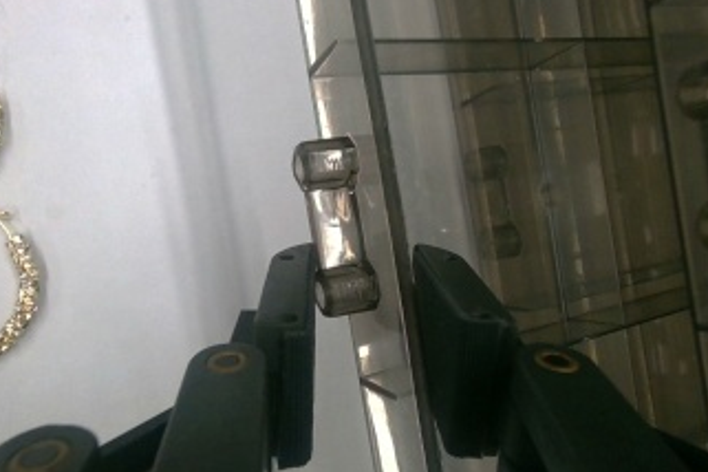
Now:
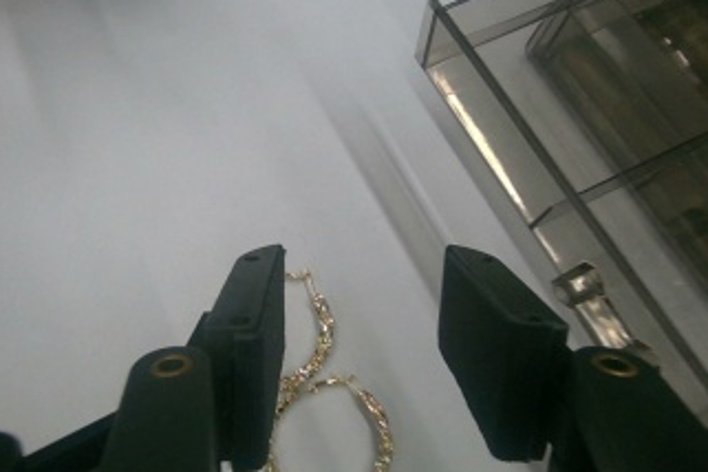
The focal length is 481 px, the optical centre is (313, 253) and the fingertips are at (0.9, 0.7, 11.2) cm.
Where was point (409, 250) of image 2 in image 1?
[163, 75]
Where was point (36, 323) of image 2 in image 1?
out of view
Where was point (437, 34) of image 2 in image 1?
out of view
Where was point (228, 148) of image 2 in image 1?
out of view
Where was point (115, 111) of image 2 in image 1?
out of view
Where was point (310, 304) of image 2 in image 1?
out of view
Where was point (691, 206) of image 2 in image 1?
[496, 142]
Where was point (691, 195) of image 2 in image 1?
[499, 130]
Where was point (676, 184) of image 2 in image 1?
[492, 112]
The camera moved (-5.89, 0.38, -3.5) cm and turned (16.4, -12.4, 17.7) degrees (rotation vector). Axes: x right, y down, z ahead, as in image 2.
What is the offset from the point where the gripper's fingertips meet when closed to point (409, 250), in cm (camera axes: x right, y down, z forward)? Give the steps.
In image 1: (163, 75)
Lens distortion: small
Without the rotation = (163, 75) rotated by (-16.4, 12.4, -17.7) degrees = (253, 256)
Parallax in x = 253 - 409 = -156 px
Pixels from centre = 253 - 313 = -60 px
Depth = (focal length · move right - pixels from centre · move ahead) / parallax = (481 · (-5.89) - (-60) · (-3.5)) / (-156) = (-2833.09 - 210) / (-156) = -3043.09 / (-156) = 19.5 cm
Right of the camera = (x - centre x) · depth / focal length = (409 - 313) · 19.5 / 481 = 3.9 cm
Down from the camera = (y - centre y) · depth / focal length = (250 - 253) · 19.5 / 481 = -0.1 cm
From the fingertips = (right, down, depth) - fingertips = (3.9, -0.1, 19.5) - (0.9, 0.7, 11.2) = (3.0, -0.8, 8.3) cm
Between the fingers? no
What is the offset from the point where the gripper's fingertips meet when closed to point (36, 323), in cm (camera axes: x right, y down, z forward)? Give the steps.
In image 1: out of view, so can't triangulate
Depth ≈ 17.1 cm
Right of the camera = (x - centre x) · depth / focal length = (36 - 313) · 17.1 / 481 = -9.8 cm
Down from the camera = (y - centre y) · depth / focal length = (323 - 253) · 17.1 / 481 = 2.5 cm
From the fingertips = (right, down, depth) - fingertips = (-9.8, 2.5, 17.1) - (0.9, 0.7, 11.2) = (-10.7, 1.8, 5.9) cm
Between the fingers? no
